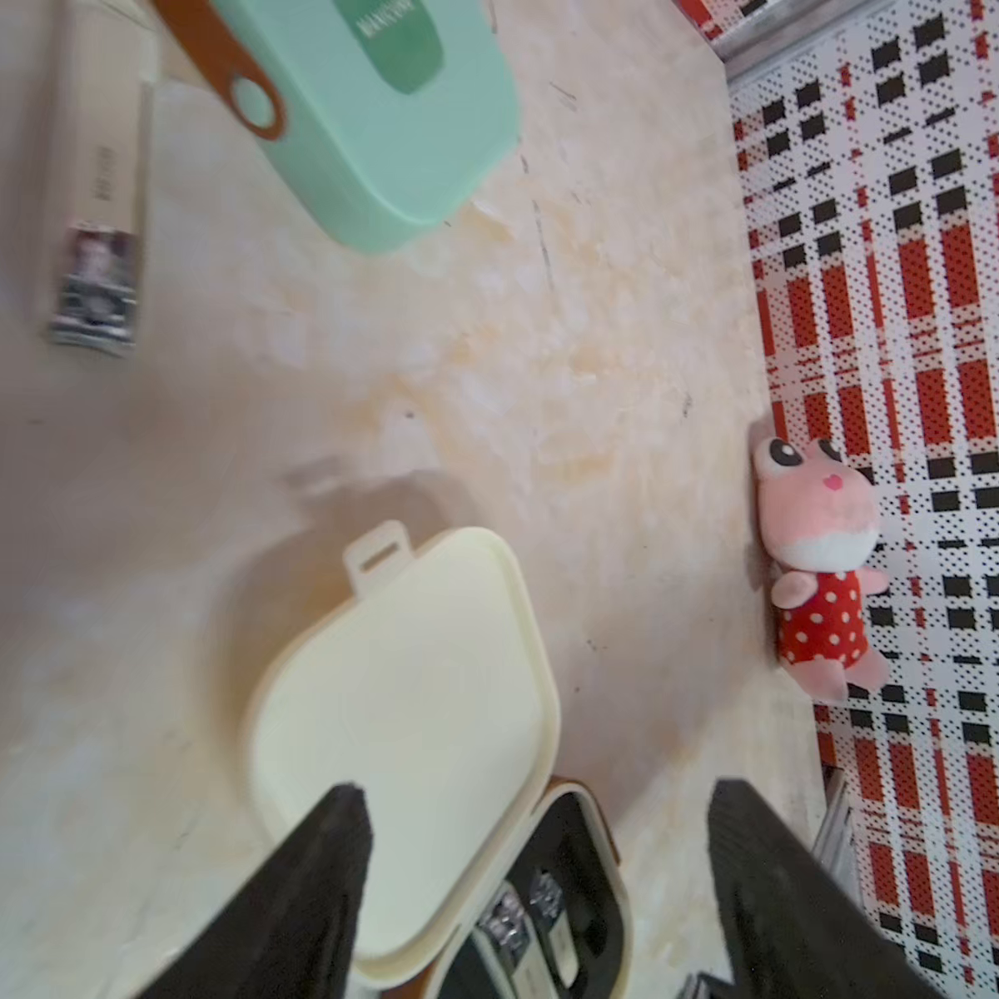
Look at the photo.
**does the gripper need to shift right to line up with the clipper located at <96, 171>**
no

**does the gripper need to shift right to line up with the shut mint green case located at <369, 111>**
no

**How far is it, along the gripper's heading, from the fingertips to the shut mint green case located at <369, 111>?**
5.4in

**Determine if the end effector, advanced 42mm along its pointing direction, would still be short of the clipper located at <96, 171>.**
yes

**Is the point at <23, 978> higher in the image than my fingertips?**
no

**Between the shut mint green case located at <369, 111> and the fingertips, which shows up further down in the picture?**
the fingertips

